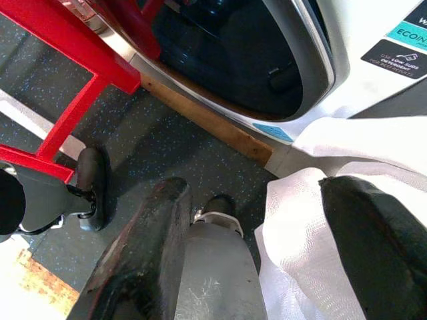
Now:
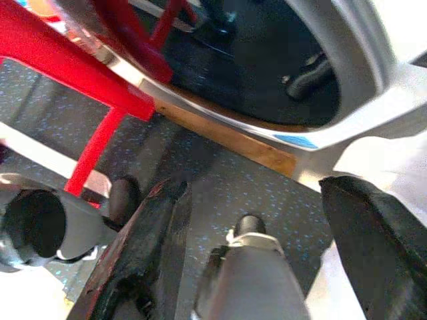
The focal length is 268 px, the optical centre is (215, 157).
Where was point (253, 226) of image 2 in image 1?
[220, 209]
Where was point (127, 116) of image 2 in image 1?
[111, 87]
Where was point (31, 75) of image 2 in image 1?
[18, 32]
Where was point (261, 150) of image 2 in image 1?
[239, 137]
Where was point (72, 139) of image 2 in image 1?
[53, 103]
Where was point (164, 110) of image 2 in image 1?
[150, 86]
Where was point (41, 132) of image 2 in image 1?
[22, 92]
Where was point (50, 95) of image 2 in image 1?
[36, 56]
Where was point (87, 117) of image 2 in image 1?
[71, 83]
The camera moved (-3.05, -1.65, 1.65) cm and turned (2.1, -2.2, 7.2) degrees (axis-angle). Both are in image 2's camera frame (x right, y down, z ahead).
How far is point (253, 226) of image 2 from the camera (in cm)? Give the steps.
Same point in image 1: (220, 209)
Lens distortion: small
Without the rotation = (220, 209) rotated by (-2.1, 2.2, -7.2) degrees = (238, 218)
Disparity in x = 238 - 253 = -15 px
Pixels from centre = 238 - 215 = 23 px
Depth = (focal length × move right - pixels from centre × move ahead) / disparity = (268 × (-3.05) - 23 × 1.65) / (-15) = (-817.4 - 37.95) / (-15) = -855.35 / (-15) = 57.0 cm
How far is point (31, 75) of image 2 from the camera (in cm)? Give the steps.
Same point in image 1: (18, 32)
Lens distortion: small
Without the rotation = (18, 32) rotated by (-2.1, 2.2, -7.2) degrees = (23, 71)
Disparity in x = 23 - 31 = -8 px, too small to triangulate
Depth by eye ≈ 66.0 cm
